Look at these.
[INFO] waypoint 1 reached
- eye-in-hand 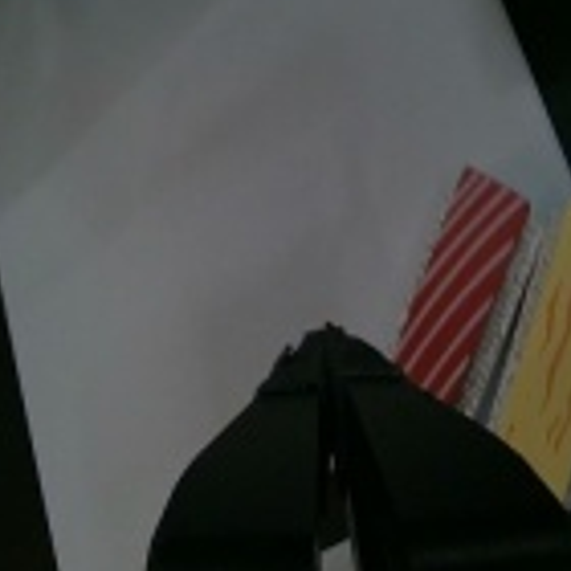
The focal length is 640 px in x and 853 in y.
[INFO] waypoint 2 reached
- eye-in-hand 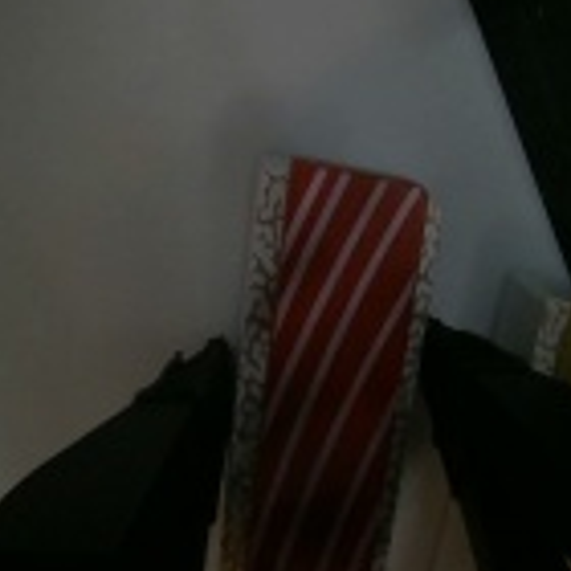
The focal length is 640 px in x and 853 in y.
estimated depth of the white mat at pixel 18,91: 5.5 in.
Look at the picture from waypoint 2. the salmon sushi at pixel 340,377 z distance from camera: 5.1 in.
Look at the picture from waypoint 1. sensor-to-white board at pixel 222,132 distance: 12.6 in.
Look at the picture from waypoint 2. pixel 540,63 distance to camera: 5.7 in.
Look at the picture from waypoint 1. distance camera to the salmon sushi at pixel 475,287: 9.6 in.
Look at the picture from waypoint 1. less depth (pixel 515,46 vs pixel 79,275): Pixel 515,46.
